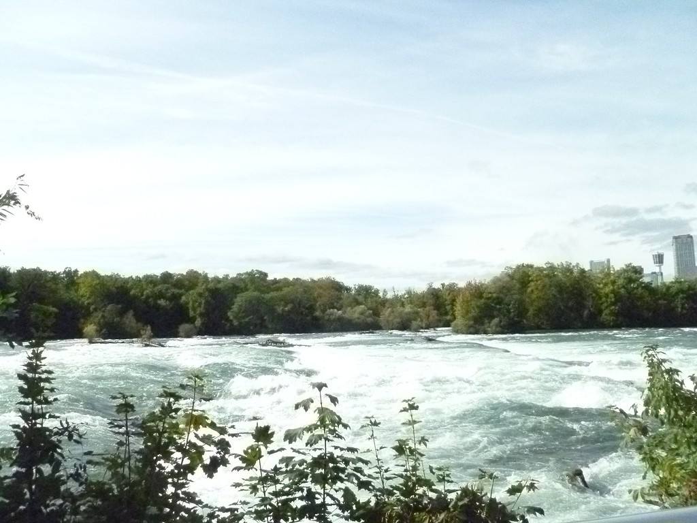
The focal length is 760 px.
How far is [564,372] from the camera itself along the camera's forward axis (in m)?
20.5

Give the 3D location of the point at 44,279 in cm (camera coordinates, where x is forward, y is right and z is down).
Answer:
(388, -155, 9)

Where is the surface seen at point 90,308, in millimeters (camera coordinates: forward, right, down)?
(29531, -10043, 1839)

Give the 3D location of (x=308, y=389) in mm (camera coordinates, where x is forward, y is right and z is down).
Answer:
(17094, -896, 2887)

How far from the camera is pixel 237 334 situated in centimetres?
4481

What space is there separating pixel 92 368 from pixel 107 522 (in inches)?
706

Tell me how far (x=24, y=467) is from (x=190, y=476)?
0.76 metres

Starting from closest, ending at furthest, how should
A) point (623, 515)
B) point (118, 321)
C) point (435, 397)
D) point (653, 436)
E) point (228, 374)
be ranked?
point (623, 515) → point (653, 436) → point (435, 397) → point (228, 374) → point (118, 321)

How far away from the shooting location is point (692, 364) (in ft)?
68.2

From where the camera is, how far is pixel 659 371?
5.48 metres

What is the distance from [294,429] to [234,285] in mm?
44403

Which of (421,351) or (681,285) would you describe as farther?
(681,285)

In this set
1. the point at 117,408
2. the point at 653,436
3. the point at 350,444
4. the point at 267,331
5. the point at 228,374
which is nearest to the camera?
the point at 117,408

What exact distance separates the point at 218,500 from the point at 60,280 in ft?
10.8

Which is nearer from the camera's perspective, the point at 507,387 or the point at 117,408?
the point at 117,408

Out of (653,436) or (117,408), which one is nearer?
(117,408)

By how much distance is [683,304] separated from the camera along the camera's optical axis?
4800 centimetres

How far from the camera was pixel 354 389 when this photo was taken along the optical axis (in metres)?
17.6

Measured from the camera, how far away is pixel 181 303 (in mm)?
43156

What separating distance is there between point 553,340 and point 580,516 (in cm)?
2941

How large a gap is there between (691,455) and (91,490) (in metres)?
3.93

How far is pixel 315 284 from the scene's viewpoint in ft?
164

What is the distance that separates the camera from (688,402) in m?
5.32
